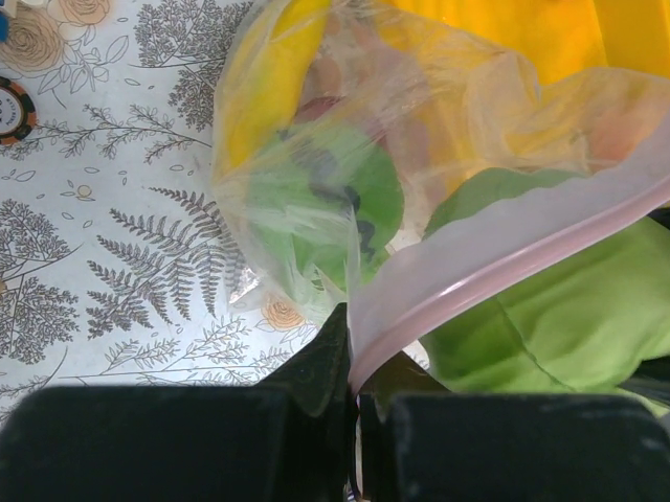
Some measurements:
Q: What distance separates the point at <114, 163> from the camera?
A: About 30.2 cm.
Q: What distance separates the point at <517, 243> from the camera?
A: About 10.3 cm.
Q: What distance separates the pink zipper seen at <563, 226> from the camera?
A: About 10.2 cm.
Q: What distance separates the point at <588, 254> from the camera?
A: About 11.3 cm.
Q: What distance separates the point at <538, 352> from the camera?
A: About 11.3 cm.
Q: What distance separates the point at <664, 348> from the camera?
A: About 11.0 cm.
Q: Give me the range from the camera to the point at <112, 320>.
A: About 31.7 cm.
